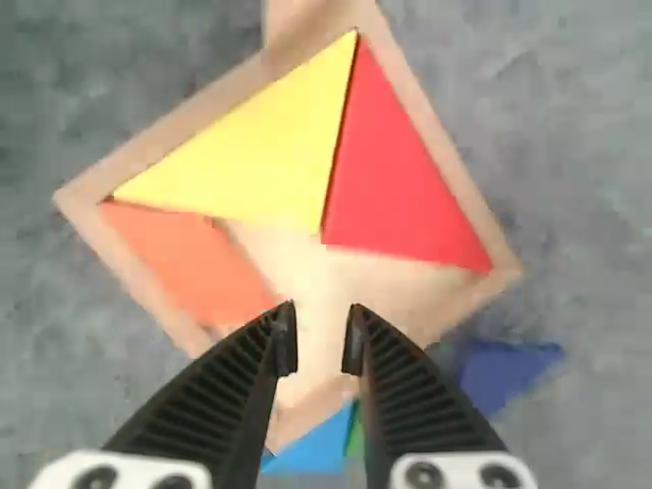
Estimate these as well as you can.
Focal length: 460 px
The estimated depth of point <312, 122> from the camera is 0.156 metres.
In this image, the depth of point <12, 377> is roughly 0.161 metres.
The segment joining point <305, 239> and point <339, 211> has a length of 0.017 metres.
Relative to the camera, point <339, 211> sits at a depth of 0.162 metres.
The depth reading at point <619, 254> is 0.197 metres.
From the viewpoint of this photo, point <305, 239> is 0.169 metres away.
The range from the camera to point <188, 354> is 0.163 metres.
